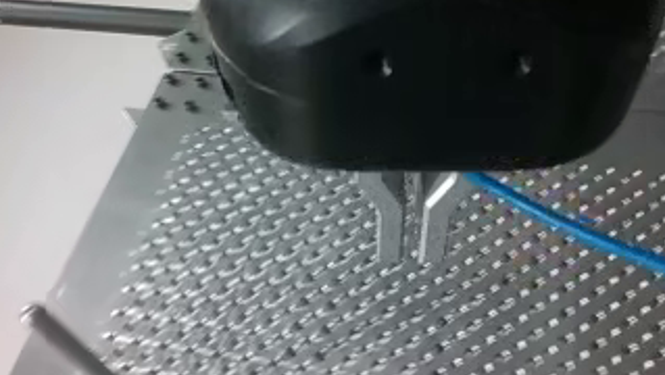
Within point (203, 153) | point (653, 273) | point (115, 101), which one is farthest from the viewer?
point (115, 101)

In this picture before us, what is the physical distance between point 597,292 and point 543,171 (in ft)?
0.362

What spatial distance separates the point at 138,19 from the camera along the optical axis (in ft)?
2.373

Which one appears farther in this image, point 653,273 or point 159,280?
point 159,280

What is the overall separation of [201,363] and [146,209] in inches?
5.82

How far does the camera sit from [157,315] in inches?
18.06

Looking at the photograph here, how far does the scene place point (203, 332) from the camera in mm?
447

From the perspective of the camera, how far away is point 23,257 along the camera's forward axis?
1.758 ft

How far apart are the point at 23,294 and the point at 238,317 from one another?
0.184 m

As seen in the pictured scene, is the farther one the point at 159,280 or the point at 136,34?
the point at 136,34

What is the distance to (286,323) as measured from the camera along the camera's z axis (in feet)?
1.452

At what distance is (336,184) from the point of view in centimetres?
51.5

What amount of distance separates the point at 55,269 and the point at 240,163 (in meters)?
0.174

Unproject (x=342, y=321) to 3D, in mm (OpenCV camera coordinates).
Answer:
(7, 94, 439)

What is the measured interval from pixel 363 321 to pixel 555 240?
0.154m

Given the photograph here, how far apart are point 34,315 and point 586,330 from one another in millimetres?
331

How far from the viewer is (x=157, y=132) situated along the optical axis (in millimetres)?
571

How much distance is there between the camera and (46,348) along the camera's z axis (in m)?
0.452

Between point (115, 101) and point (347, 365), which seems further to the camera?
point (115, 101)

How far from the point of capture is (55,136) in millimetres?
638

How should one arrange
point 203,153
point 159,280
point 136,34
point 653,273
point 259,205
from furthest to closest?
point 136,34
point 203,153
point 259,205
point 159,280
point 653,273

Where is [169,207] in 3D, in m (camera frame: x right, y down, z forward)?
(-0.131, 0.016, 0.518)

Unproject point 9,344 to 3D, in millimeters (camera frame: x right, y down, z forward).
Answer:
(-239, 117, 476)
